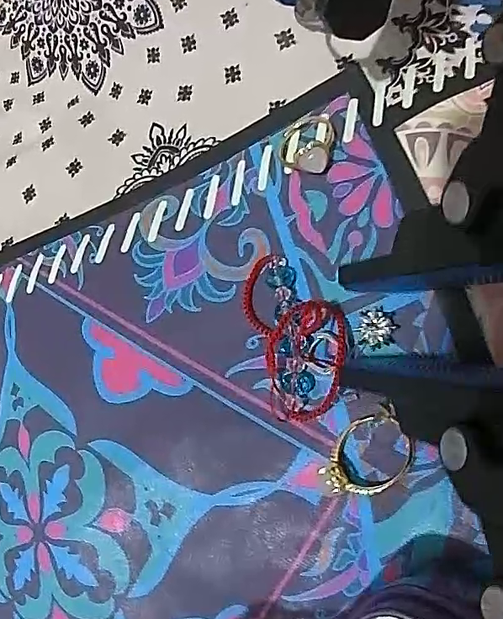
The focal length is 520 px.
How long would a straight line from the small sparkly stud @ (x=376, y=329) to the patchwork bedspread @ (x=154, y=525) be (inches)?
3.3
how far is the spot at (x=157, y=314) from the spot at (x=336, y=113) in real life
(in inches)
3.2
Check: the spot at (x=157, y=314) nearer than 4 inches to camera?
no
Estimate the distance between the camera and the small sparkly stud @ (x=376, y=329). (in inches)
5.0
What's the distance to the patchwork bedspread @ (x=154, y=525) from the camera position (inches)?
5.4
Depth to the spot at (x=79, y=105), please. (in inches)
7.7
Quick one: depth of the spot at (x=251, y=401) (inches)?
5.5
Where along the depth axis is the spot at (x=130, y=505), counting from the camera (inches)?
5.6
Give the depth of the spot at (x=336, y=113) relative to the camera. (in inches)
5.7
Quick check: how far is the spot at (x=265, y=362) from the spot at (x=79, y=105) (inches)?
5.3
